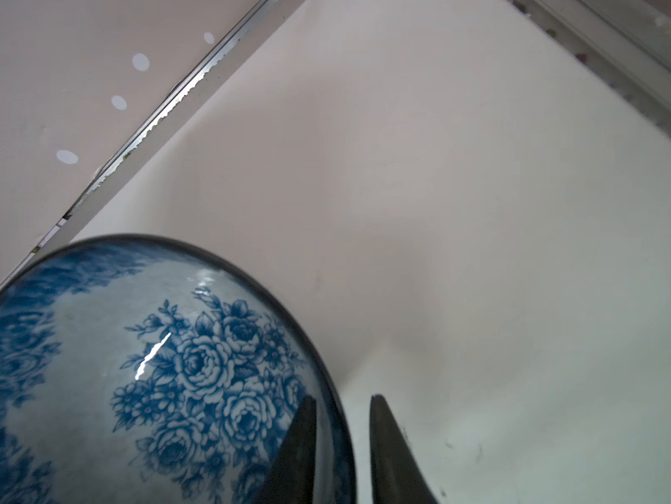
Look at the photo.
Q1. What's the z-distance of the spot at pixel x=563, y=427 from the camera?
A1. 3.8 inches or so.

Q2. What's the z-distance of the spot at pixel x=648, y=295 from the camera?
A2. 3.6 inches or so.

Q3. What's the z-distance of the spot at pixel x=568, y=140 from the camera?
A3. 4.1 inches or so.

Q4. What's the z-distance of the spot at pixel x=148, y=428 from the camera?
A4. 4.6 inches or so.

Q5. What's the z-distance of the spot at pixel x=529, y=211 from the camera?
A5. 4.2 inches or so.

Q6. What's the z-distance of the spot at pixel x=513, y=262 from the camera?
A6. 4.2 inches or so.

